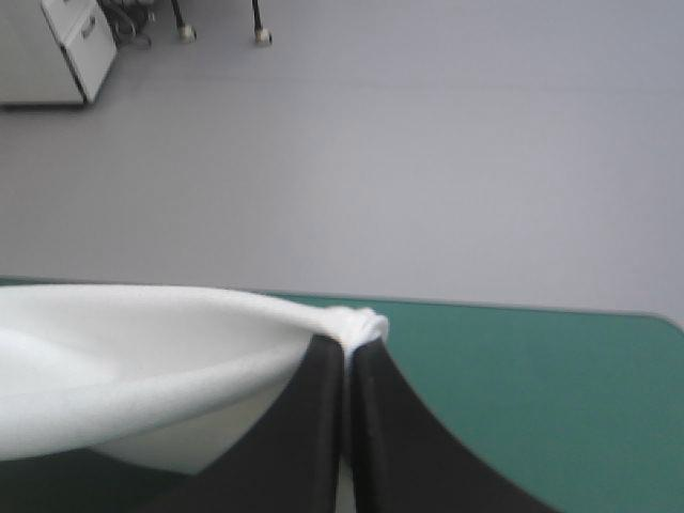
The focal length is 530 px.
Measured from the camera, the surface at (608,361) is 48cm away.
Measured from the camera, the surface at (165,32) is 87cm away.
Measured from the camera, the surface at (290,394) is 9cm away.
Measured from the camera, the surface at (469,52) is 82cm away.
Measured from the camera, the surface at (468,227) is 59cm away.
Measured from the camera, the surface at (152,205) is 61cm away.
